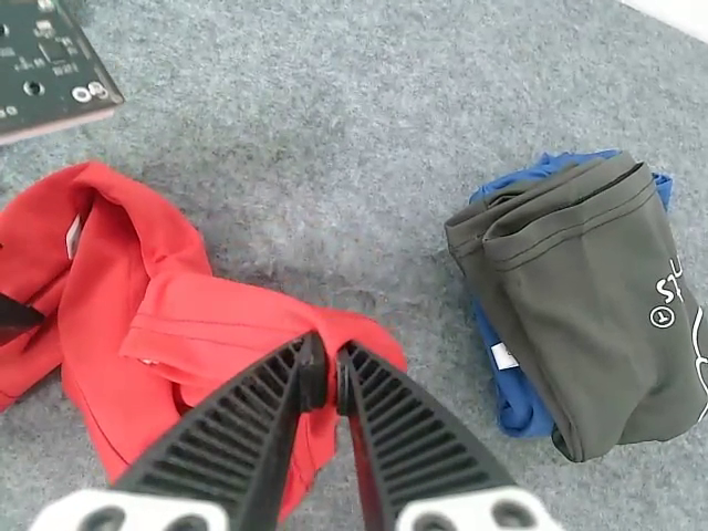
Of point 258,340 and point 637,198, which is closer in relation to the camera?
point 258,340

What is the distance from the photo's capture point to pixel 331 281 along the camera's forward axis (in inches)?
11.90

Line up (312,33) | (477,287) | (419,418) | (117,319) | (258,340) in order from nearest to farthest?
(419,418) < (258,340) < (117,319) < (477,287) < (312,33)

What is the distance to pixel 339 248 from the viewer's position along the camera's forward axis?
0.308 m

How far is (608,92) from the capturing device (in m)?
0.384

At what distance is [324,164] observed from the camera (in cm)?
31.8

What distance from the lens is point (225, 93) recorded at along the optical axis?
31.3 cm

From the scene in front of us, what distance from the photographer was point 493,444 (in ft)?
0.998

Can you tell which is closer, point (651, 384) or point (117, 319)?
point (117, 319)

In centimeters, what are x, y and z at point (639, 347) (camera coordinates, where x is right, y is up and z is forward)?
(15.3, -4.5, 27.8)

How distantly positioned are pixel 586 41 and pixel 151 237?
0.358 meters

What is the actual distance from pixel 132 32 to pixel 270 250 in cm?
16.0

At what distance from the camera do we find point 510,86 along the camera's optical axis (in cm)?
36.4

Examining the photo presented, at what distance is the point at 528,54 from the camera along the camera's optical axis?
1.229 feet

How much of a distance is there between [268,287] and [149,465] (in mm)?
212

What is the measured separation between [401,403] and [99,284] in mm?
162

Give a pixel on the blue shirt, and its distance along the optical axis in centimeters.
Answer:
(514, 403), 27.9 centimeters

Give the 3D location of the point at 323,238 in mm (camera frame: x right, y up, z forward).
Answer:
(-25, 17, 307)
